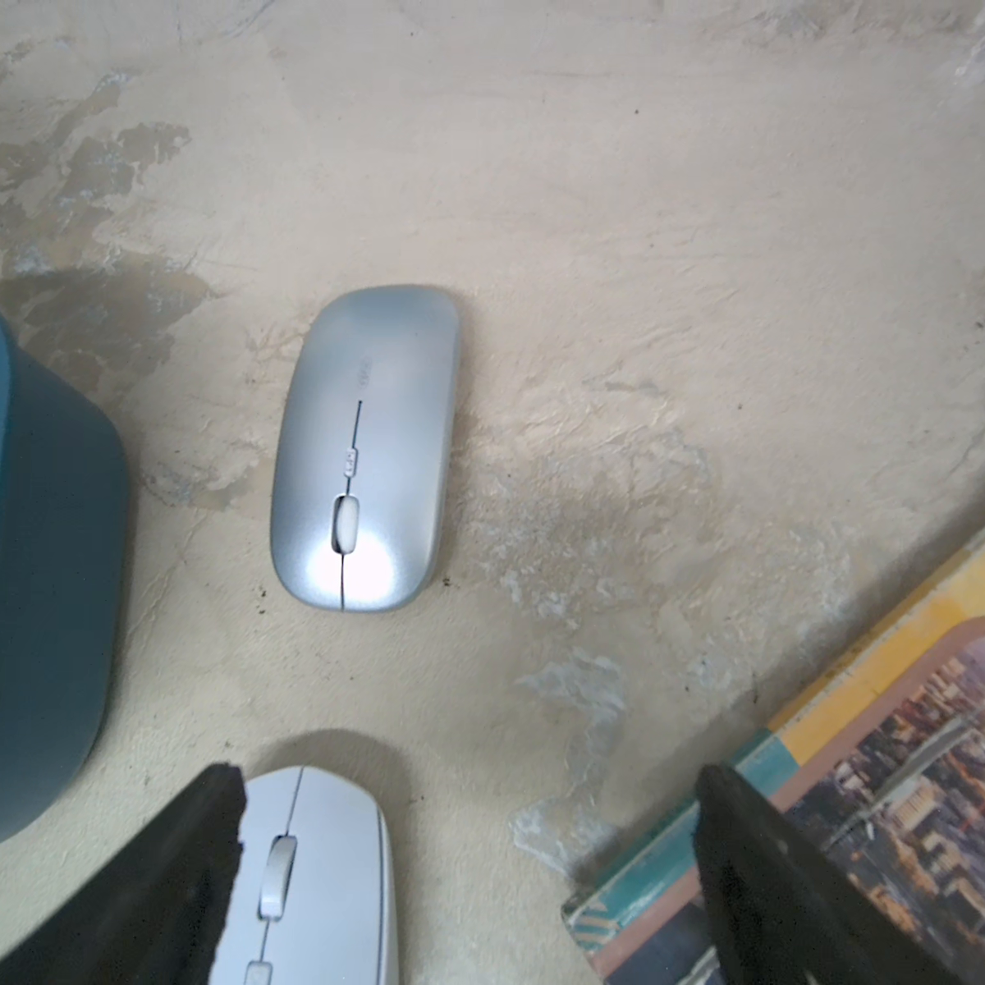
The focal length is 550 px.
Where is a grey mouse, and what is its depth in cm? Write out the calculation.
Position in the image: (371, 398)
Edges: (344, 610), (382, 287)
Apparent size = √((382 − 344)² + (610 − 287)²) = 325 px
Real size ≈ 10.6 cm
Distance from the camera = focal length × real size ÷ apparent size = 550 × 10.6 ÷ 325 = 17.9 cm
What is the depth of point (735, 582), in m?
0.172
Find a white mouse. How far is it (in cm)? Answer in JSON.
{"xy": [310, 914], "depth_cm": 13.9}
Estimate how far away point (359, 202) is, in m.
0.235
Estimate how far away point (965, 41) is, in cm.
21.9
